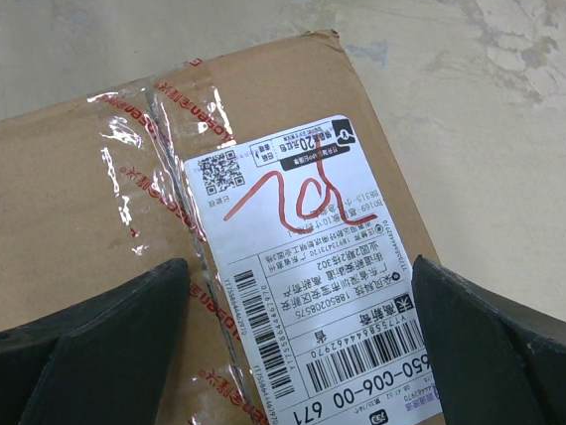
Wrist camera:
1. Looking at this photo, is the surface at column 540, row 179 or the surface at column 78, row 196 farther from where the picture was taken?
the surface at column 540, row 179
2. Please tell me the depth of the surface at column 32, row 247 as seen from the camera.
about 15.5 centimeters
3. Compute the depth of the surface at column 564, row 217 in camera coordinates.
about 36.1 centimeters
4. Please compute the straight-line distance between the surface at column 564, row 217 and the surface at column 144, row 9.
about 46.3 centimeters
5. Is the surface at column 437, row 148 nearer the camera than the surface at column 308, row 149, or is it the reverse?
the surface at column 308, row 149
